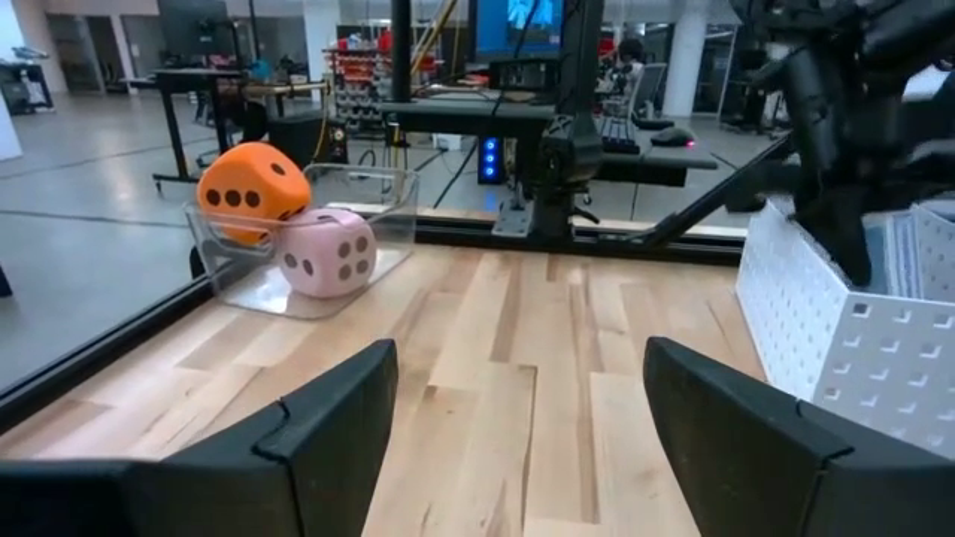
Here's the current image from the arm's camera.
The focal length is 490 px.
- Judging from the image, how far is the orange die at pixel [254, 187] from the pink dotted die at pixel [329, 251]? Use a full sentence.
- The estimated distance from the pink dotted die at pixel [329, 251] to the orange die at pixel [254, 187] is 0.095 m.
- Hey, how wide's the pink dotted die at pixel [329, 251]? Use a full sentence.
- A grasp on the pink dotted die at pixel [329, 251] requires a jaw opening of about 0.105 m.
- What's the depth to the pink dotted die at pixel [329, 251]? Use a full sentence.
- The pink dotted die at pixel [329, 251] has a depth from the camera of 0.502 m.
